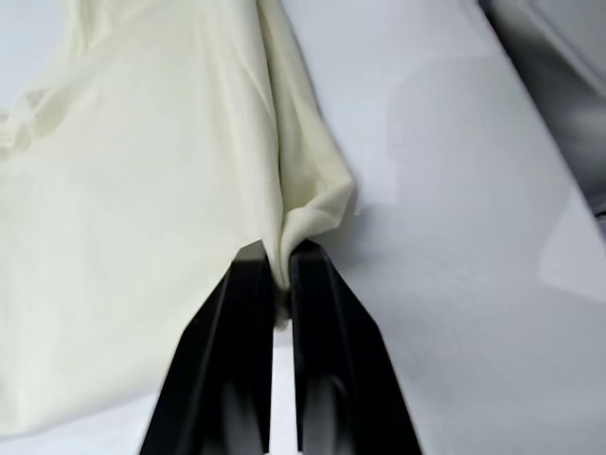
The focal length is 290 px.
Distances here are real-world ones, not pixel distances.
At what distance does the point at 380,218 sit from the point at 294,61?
76mm

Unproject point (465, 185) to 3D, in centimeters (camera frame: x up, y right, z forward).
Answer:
(1.9, 5.9, 10.2)

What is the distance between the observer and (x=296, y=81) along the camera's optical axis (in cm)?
11.8

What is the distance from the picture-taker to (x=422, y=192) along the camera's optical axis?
107 mm

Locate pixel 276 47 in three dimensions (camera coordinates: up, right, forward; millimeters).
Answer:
(77, -10, 116)

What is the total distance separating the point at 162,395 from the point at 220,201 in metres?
0.078

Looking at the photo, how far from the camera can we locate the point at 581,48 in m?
0.083

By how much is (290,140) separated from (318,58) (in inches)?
1.77

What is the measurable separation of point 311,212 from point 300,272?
0.089ft

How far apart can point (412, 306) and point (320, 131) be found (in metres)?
0.075

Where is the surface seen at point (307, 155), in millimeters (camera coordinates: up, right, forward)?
(31, 2, 107)

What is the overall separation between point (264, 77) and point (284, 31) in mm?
29

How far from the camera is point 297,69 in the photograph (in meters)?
0.122

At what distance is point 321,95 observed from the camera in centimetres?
12.1

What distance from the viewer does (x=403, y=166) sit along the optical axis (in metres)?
0.110

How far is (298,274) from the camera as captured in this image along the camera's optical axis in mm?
70

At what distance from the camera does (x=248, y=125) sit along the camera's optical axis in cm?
11.2

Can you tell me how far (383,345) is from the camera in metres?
0.060
